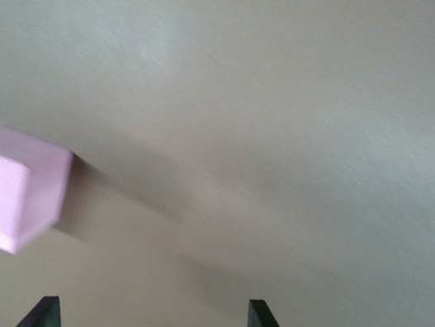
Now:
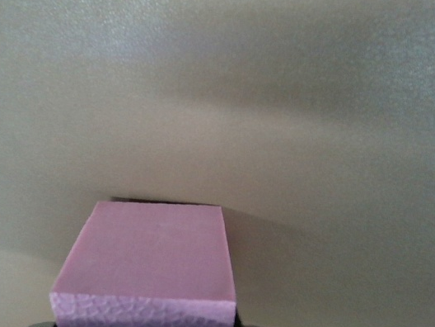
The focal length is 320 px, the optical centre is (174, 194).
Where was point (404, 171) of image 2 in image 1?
[182, 153]
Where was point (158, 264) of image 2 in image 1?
[24, 154]
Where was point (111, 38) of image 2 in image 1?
[41, 33]
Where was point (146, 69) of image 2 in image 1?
[56, 57]
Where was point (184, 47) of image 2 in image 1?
[79, 51]
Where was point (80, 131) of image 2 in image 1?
[8, 81]
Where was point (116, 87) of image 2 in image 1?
[37, 61]
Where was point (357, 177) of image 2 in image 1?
[158, 151]
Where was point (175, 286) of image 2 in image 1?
[27, 162]
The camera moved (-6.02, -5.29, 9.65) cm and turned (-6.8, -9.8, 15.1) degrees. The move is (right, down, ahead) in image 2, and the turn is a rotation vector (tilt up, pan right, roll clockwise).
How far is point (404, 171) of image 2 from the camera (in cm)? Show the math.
Same point in image 1: (182, 153)
Lens distortion: small
Corrected for the turn = (182, 153) rotated by (6.8, 9.8, -15.1) degrees = (221, 105)
Shift in x = 221 - 404 = -183 px
Pixels from centre = 221 - 174 = 47 px
Depth = (focal length × move right - pixels from centre × move ahead) / shift = (320 × (-6.02) - 47 × 9.65) / (-183) = (-1926.4 - 453.55) / (-183) = -2379.95 / (-183) = 13.0 cm
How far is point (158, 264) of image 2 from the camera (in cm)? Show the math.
Same point in image 1: (24, 154)
Lens distortion: small
Corrected for the turn = (24, 154) rotated by (6.8, 9.8, -15.1) degrees = (75, 151)
Shift in y = 151 - 264 = -113 px
Pixels from centre = 151 - 194 = -43 px
Depth = (focal length × move down - pixels from centre × move ahead) / shift = (320 × (-5.29) - (-43) × 9.65) / (-113) = (-1692.8 - (-414.95)) / (-113) = -1277.85 / (-113) = 11.3 cm
